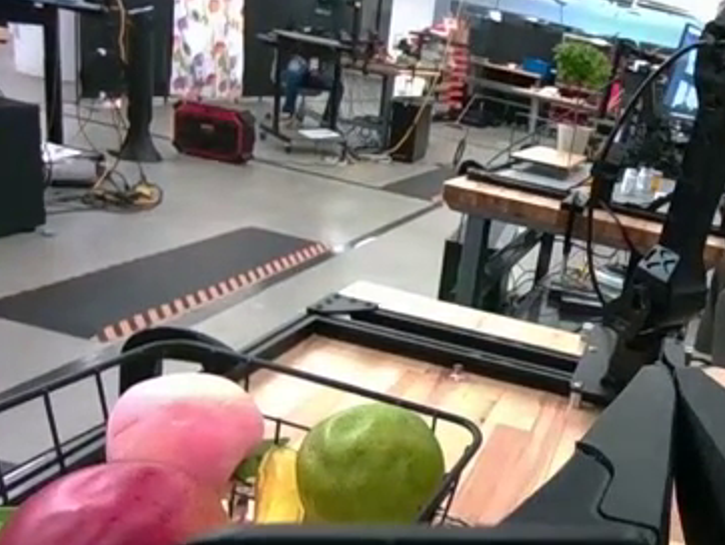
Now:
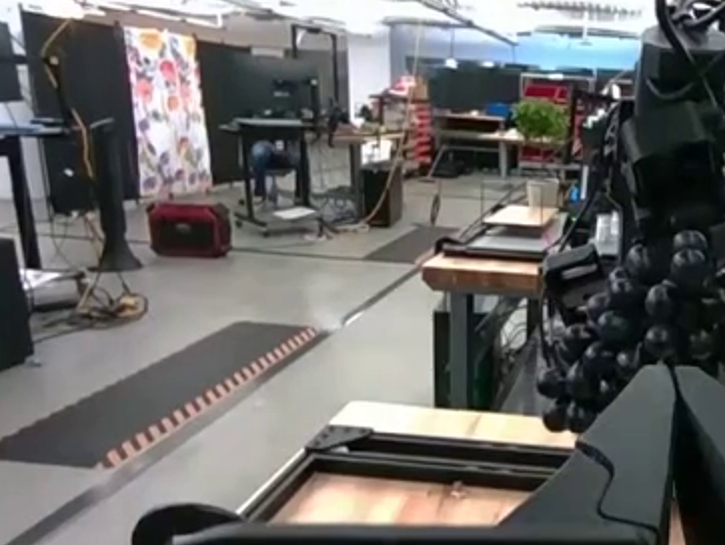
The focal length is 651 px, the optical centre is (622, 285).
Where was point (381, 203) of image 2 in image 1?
[407, 136]
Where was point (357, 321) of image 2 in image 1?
[366, 246]
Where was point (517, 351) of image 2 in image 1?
[522, 297]
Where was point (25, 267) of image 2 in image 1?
[46, 140]
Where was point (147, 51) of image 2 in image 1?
out of view
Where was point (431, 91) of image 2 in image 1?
[471, 37]
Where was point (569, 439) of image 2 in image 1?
[575, 348]
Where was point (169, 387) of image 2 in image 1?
[173, 277]
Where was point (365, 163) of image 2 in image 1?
[396, 96]
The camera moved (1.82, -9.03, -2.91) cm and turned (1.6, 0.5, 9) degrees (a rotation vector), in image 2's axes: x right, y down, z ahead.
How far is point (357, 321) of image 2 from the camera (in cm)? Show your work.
In image 1: (366, 246)
Lens distortion: small
Without the rotation = (366, 246) rotated by (-1.6, -0.5, -9) degrees = (358, 305)
Shift in y = 305 - 321 = -16 px
Pixels from centre = 305 - 285 = 20 px
Depth = (focal length × move down - pixels from centre × move ahead) / shift = (651 × (-9.03) - 20 × (-2.91)) / (-16) = (-5878.53 - (-58.2)) / (-16) = -5820.33 / (-16) = 363.8 cm
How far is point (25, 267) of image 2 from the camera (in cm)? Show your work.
In image 1: (46, 140)
Lens distortion: too large to triangulate
Depth by eye ≈ 353.1 cm
